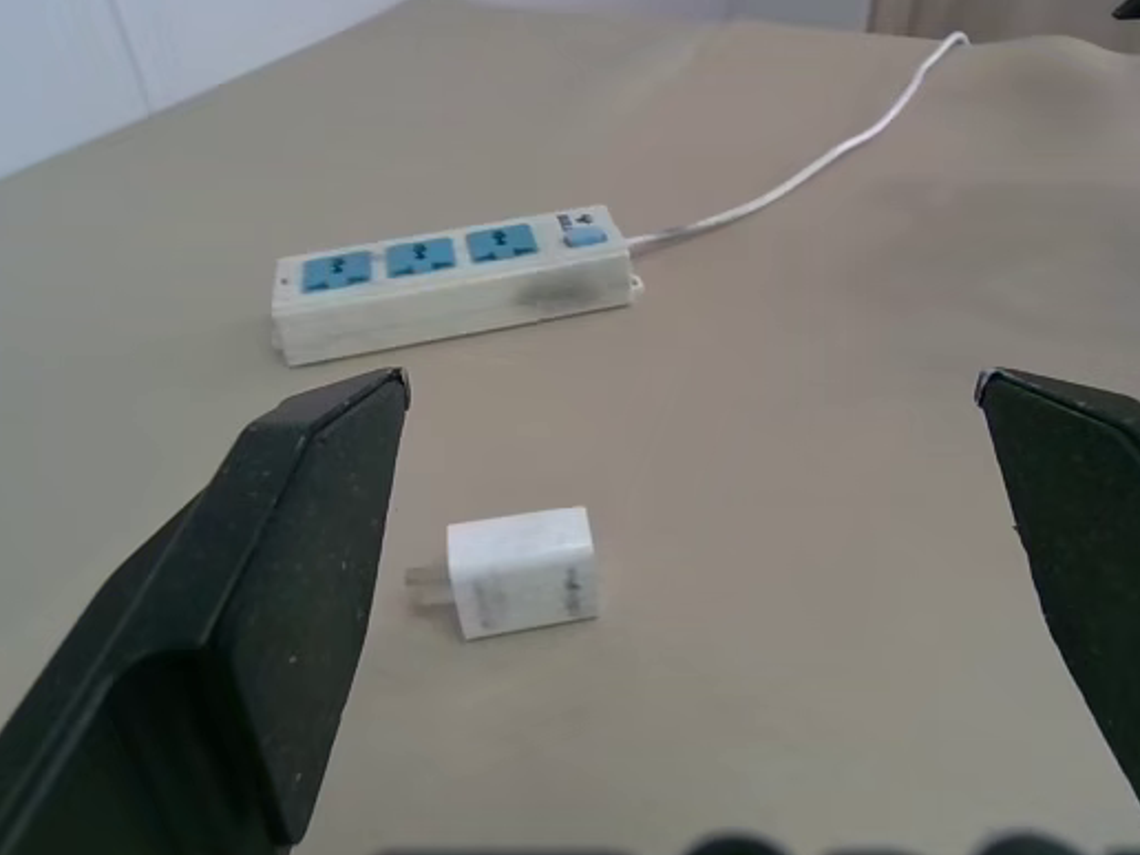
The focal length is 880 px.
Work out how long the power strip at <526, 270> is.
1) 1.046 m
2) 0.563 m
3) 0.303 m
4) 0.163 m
4) 0.163 m
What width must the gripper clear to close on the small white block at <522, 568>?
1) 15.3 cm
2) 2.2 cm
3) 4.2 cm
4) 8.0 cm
3) 4.2 cm
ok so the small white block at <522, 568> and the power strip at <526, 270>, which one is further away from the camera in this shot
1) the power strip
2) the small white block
1) the power strip
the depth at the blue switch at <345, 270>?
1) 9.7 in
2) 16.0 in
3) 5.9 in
2) 16.0 in
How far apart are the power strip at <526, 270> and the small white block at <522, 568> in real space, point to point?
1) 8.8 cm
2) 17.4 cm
2) 17.4 cm
